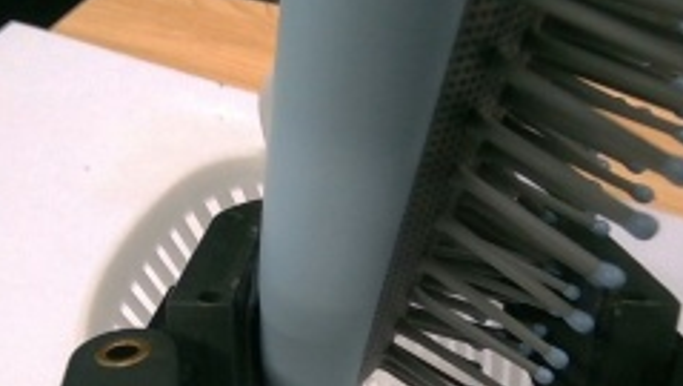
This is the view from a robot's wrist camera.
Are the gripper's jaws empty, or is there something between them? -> There is something between the jaws.
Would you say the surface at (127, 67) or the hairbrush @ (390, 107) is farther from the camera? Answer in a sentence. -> The surface at (127, 67) lies farther out.
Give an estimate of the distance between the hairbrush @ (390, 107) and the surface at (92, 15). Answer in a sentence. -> It comes to 46.8 cm.
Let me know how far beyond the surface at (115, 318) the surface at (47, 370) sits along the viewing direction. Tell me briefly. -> 8.9 cm more distance.
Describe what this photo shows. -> A hairbrush with a smooth blue-grey back and ball-tipped bristles is seen close up between the black parts of a gripper. Behind it is a white slotted container on a white surface. Some light wood is visible at the top and on the right.
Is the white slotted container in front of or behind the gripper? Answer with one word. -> Behind
